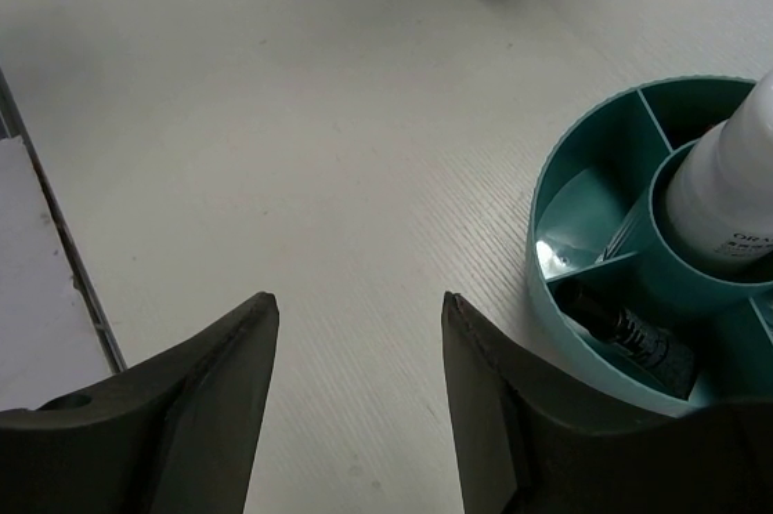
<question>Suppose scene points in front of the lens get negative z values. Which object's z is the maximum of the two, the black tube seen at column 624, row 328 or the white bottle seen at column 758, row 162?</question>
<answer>The white bottle.</answer>
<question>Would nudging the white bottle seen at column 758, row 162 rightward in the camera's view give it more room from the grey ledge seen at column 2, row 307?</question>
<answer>Yes.</answer>
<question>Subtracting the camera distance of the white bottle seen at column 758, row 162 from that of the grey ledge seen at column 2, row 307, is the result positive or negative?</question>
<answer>Positive.</answer>
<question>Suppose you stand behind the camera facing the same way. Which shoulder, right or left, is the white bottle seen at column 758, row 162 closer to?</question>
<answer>Right.</answer>
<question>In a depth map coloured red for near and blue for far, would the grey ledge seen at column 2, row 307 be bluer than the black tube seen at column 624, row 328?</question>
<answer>Yes.</answer>
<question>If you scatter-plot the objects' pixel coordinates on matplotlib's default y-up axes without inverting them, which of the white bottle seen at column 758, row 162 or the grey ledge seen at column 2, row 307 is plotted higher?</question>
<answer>The grey ledge.</answer>
